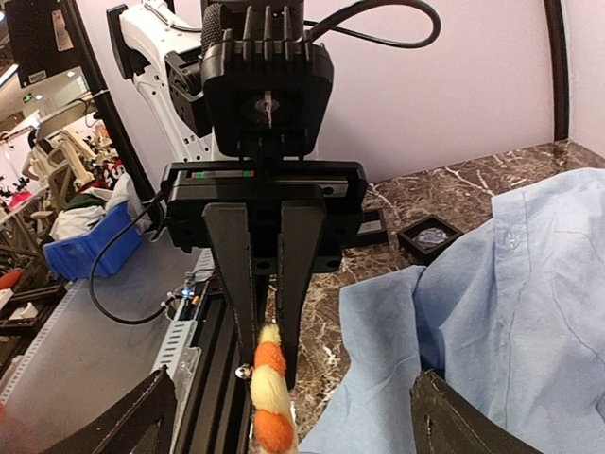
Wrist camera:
| farther object (the point at x=248, y=119 | the point at x=118, y=84) | the point at x=118, y=84 |
| the point at x=535, y=261 distance from lens | 19 cm |
| deeper object, the point at x=36, y=396 vs the point at x=157, y=417 | the point at x=36, y=396 |
| front-most of the point at x=112, y=70, the point at x=245, y=305 | the point at x=245, y=305 |
